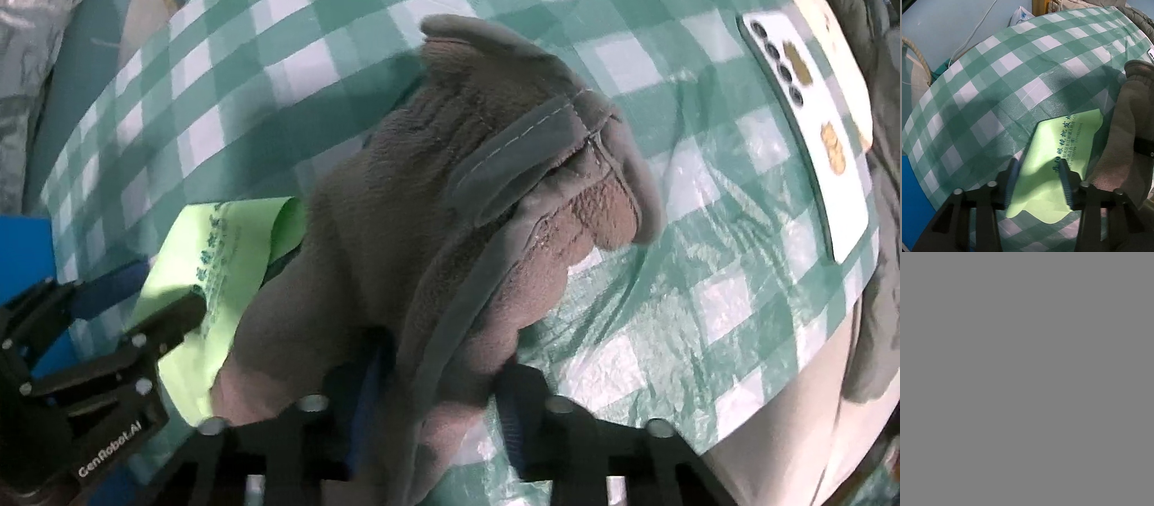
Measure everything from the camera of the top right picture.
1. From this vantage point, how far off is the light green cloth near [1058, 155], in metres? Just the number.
0.120
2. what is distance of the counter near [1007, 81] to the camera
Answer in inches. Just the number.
5.5
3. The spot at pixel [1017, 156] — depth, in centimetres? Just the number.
12.6
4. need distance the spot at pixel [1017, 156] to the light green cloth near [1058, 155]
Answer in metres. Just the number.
0.044
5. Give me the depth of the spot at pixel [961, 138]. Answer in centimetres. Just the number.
13.3
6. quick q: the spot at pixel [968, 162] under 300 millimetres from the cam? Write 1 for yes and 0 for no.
1
